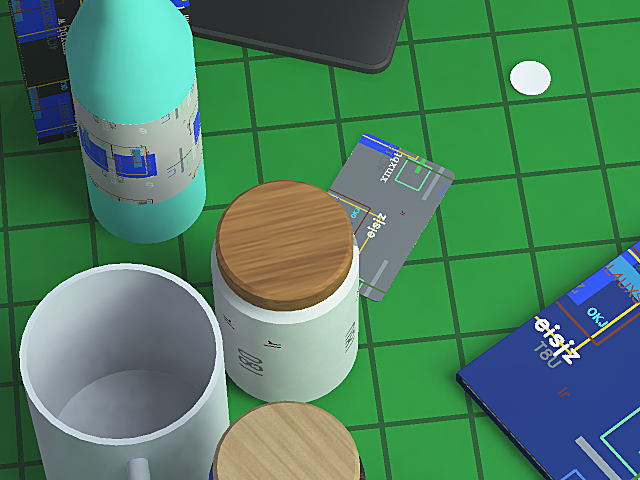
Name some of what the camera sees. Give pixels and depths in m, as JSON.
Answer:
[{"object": "coin", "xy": [530, 78], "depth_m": 1.358}]

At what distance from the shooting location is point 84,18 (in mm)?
1178

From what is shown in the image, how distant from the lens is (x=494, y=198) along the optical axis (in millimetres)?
1325

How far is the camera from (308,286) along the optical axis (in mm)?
1174

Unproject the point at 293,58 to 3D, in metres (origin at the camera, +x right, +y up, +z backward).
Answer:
(-0.014, 0.096, -1.368)

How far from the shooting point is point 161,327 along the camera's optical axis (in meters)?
1.23

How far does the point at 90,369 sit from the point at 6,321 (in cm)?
6.1

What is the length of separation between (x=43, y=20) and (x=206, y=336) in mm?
179

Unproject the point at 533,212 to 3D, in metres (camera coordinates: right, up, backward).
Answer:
(0.110, 0.014, -1.321)

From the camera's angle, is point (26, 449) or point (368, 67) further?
point (368, 67)

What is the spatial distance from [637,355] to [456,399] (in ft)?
0.30

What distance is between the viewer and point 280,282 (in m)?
1.18

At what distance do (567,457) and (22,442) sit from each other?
0.27 metres

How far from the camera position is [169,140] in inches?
48.64

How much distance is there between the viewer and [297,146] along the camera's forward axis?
4.400 ft

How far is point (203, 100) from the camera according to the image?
1.35 m

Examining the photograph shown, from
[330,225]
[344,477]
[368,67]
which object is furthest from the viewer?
[368,67]

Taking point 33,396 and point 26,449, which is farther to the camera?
point 26,449
